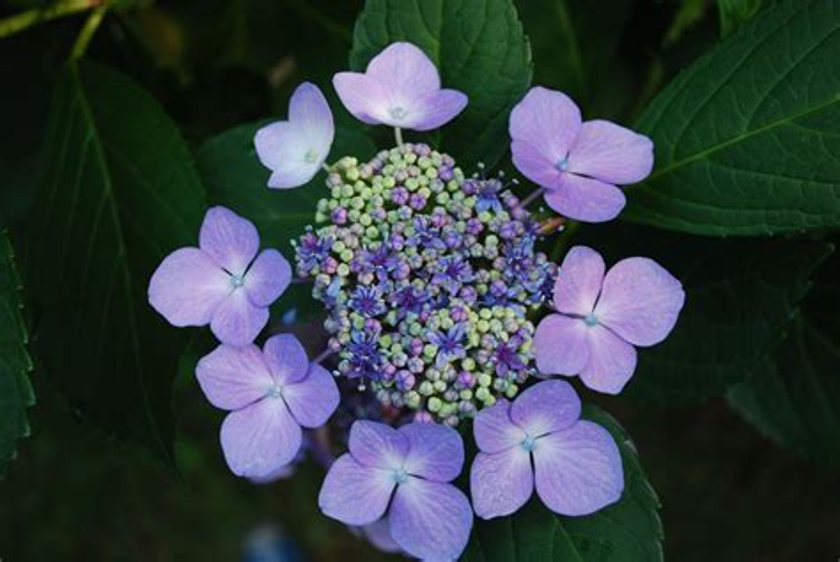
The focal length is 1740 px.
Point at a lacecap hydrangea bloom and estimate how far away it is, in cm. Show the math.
Position in the image: (426, 314)
Opposite edges: (234, 468), (644, 139)
Apparent size = sqrt((644 - 234)**2 + (468 - 139)**2) = 526 px
True size ~ 12.3 cm
Distance = focal length * true size / apparent size = 1740 * 12.3 / 526 = 40.7 cm
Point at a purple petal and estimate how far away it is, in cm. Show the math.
Position in the image: (578, 470)
Opposite edges: (567, 515), (589, 422)
Apparent size = sqrt((589 - 567)**2 + (515 - 422)**2) = 96 px
True size ~ 2.2 cm
Distance = focal length * true size / apparent size = 1740 * 2.2 / 96 = 39.9 cm
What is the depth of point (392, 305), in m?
0.402
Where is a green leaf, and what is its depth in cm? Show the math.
Position in the image: (110, 250)
Opposite edges: (100, 66), (114, 431)
Apparent size = sqrt((114 - 100)**2 + (431 - 66)**2) = 365 px
True size ~ 10.2 cm
Distance = focal length * true size / apparent size = 1740 * 10.2 / 365 = 48.6 cm
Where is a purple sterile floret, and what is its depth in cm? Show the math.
Position in the image: (403, 486)
Opposite edges: (344, 454), (470, 527)
Apparent size = sqrt((470 - 344)**2 + (527 - 454)**2) = 146 px
True size ~ 3.4 cm
Distance = focal length * true size / apparent size = 1740 * 3.4 / 146 = 40.5 cm
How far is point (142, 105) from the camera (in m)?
0.490
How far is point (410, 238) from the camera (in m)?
0.405
